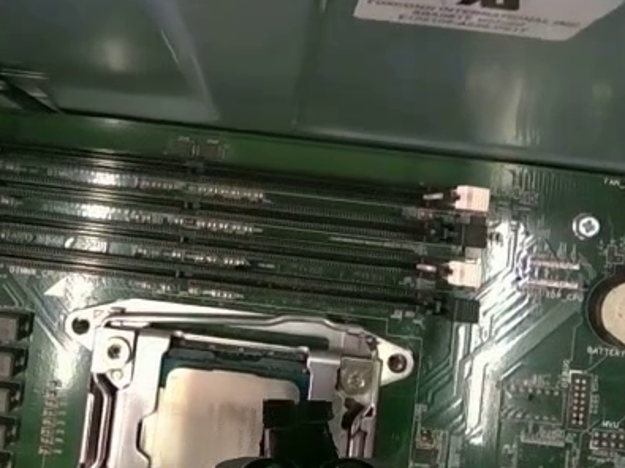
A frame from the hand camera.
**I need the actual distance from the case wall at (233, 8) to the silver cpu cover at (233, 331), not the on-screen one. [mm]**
roughly 115 millimetres

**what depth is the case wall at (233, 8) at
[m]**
roughly 0.087 metres

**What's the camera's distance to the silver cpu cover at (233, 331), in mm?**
roughly 184 millimetres

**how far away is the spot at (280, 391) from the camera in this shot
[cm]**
roughly 18.0 centimetres

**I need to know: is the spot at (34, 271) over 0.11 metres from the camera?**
yes

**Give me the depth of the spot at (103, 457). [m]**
roughly 0.180 metres

